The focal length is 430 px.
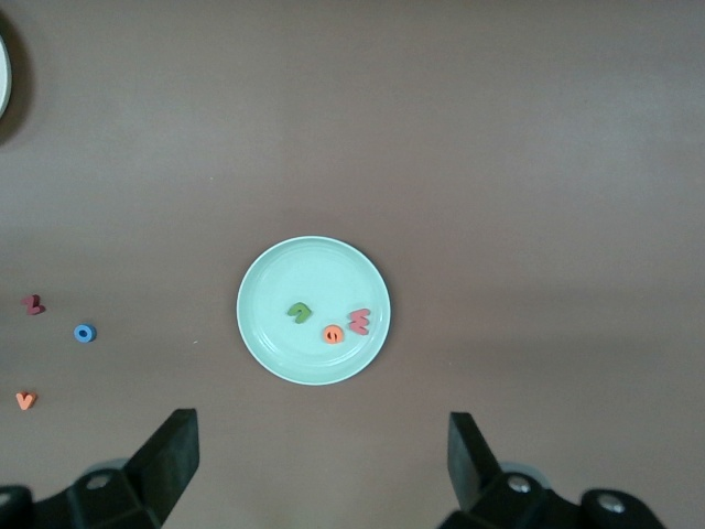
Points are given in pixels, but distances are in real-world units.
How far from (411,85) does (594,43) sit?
0.23m

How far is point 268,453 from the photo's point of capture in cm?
61.0

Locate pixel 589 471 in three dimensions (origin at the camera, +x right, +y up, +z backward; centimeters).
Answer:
(33.2, -29.0, -59.8)

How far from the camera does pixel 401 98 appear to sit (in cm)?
52.5

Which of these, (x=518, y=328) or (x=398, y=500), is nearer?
(x=518, y=328)

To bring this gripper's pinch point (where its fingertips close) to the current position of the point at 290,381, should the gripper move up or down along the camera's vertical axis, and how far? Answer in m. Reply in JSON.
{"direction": "down", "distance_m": 0.101}

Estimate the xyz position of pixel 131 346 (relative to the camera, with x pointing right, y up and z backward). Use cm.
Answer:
(-31.1, -11.2, -58.9)

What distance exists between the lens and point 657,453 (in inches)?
23.28

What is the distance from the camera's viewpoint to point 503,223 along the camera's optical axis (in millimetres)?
547

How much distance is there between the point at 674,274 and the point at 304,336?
19.42 inches

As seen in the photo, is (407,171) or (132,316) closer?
(407,171)

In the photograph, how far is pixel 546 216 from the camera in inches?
21.42

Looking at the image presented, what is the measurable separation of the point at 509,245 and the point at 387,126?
0.22m

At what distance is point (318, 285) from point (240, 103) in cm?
25.1

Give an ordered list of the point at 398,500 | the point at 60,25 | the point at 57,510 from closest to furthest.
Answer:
1. the point at 57,510
2. the point at 60,25
3. the point at 398,500

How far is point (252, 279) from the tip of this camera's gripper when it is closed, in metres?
0.41

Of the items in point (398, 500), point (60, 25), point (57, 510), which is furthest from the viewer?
point (398, 500)

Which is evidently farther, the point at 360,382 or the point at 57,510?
the point at 360,382

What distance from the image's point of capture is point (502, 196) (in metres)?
0.54

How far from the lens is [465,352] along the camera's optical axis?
576 mm

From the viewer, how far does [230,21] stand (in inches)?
20.29

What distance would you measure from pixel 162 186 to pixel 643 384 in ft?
2.29

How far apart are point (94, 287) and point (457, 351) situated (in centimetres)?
50.1

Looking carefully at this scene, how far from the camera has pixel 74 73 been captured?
530 mm

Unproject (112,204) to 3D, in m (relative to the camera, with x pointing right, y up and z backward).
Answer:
(-0.319, 0.081, -0.556)

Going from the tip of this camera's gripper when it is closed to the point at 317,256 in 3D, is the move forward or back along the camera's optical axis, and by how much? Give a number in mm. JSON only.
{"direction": "forward", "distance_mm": 391}

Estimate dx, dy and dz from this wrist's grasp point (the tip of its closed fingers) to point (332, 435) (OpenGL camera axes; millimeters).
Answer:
(-22, -180, -438)
